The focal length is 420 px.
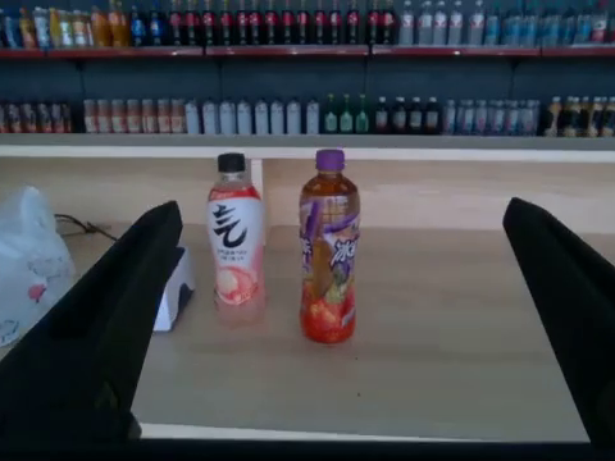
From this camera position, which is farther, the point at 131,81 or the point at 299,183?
the point at 131,81

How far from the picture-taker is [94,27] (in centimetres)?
207.4

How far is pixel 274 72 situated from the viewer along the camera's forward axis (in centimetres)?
231.2

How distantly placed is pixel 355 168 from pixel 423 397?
45.0 centimetres

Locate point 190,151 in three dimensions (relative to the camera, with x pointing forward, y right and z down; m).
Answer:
(0.720, -0.198, -0.134)

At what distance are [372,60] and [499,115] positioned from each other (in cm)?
71.1

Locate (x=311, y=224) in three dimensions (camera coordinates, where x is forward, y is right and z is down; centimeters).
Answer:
(41.0, 0.5, -0.5)

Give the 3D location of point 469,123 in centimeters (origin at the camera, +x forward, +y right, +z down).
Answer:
(208.7, 81.7, -53.7)

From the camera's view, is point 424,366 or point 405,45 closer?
point 424,366

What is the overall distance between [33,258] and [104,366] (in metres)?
0.629

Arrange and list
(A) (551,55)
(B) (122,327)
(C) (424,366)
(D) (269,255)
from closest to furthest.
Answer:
(B) (122,327) < (C) (424,366) < (D) (269,255) < (A) (551,55)

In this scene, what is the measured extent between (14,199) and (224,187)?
45.4 cm

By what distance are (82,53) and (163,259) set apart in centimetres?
238.0

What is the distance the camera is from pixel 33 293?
53.4 centimetres

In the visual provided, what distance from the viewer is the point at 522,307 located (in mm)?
550

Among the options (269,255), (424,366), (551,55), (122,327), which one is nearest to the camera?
(122,327)

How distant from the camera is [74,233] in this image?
31.77 inches

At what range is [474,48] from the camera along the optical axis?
1958 millimetres

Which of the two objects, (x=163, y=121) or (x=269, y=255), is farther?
(x=163, y=121)

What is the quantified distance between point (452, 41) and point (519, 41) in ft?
1.063

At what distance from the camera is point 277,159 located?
2.503 ft

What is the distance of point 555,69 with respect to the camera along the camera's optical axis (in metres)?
2.139

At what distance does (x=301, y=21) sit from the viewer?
6.708ft
